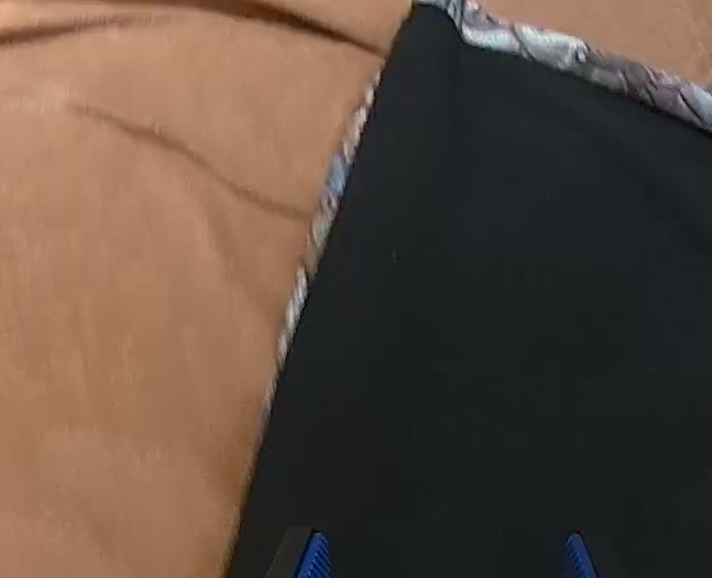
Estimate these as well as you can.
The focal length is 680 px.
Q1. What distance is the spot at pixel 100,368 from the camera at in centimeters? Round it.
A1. 16

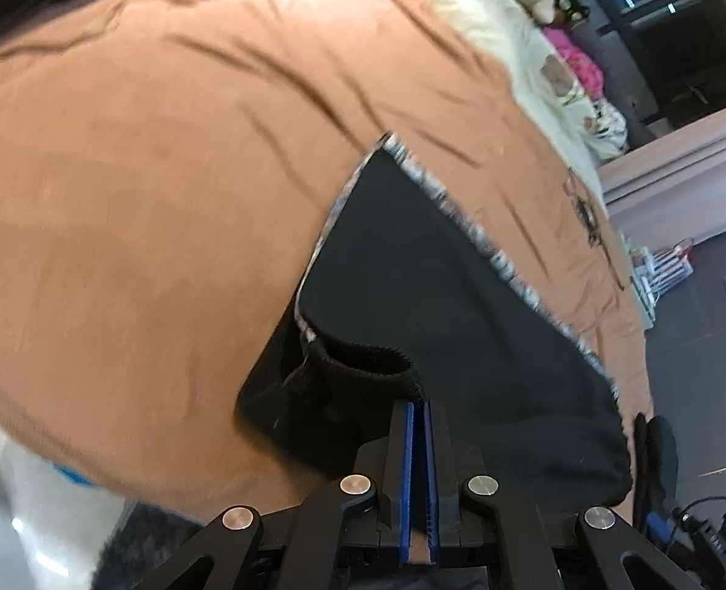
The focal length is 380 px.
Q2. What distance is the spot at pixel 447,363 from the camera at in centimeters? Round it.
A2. 27

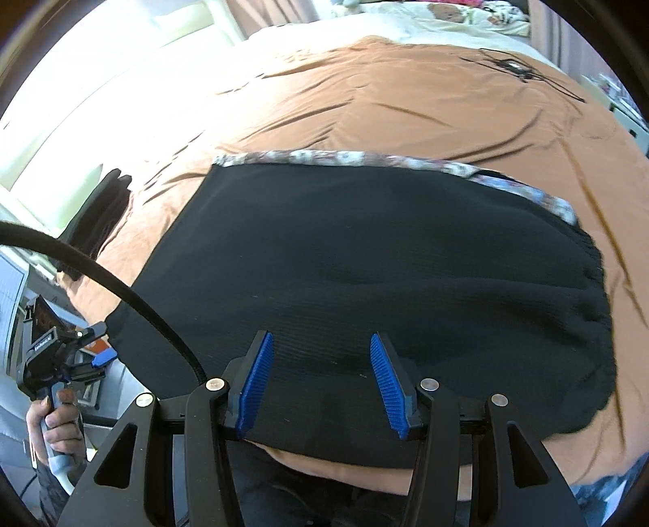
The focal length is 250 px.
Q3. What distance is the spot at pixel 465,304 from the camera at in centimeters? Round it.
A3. 15

